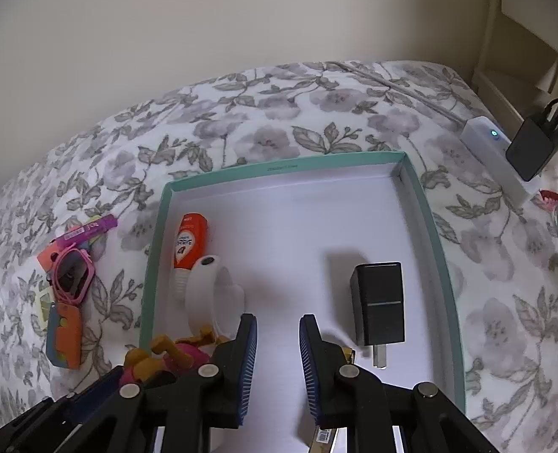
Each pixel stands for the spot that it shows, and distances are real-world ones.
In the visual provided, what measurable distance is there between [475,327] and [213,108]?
0.405 meters

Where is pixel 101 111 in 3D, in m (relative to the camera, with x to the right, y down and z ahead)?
(-0.366, -0.252, 0.417)

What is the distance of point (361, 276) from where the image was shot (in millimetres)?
154

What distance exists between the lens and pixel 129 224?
10.47 inches

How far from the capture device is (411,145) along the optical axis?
25.8 cm

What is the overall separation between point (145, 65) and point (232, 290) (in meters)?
0.436

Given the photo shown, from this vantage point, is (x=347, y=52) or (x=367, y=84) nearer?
(x=367, y=84)

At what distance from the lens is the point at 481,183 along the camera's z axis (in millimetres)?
222

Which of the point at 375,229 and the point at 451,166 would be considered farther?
the point at 451,166

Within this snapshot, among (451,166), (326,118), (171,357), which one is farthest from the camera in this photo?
(326,118)

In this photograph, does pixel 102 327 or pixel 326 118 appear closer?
pixel 102 327

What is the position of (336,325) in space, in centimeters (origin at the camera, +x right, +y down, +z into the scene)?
(4.3, 7.2, 18.0)

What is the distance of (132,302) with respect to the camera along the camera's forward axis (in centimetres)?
21.8

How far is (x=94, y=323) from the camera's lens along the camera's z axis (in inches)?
8.36

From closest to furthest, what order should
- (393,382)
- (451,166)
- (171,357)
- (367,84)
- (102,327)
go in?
1. (171,357)
2. (393,382)
3. (102,327)
4. (451,166)
5. (367,84)

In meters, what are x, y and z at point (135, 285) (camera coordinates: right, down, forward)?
(-0.143, 0.056, 0.226)

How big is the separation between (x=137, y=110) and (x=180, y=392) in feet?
1.619

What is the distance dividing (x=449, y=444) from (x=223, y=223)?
231 mm

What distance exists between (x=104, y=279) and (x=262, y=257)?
182 mm

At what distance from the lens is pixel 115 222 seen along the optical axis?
10.55 inches

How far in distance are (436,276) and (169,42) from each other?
0.497 m

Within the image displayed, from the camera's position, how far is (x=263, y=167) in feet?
0.772

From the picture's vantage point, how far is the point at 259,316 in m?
0.193
